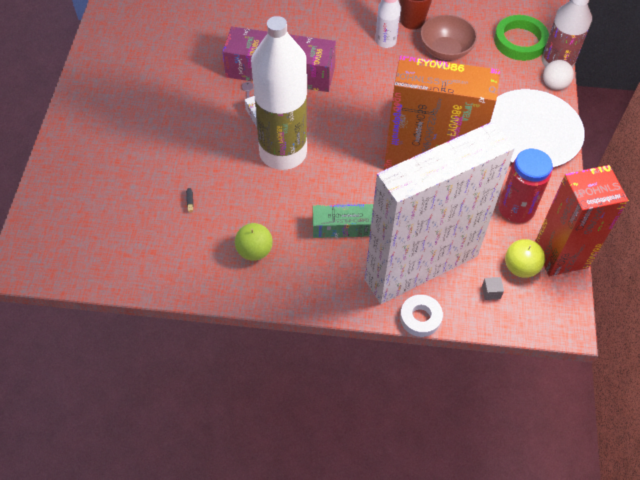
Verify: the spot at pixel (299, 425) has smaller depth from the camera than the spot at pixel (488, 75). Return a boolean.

false

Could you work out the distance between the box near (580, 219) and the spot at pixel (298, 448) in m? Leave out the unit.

1.18

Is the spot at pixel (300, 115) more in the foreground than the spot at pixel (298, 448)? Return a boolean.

true

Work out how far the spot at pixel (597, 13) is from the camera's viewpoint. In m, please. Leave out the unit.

2.53

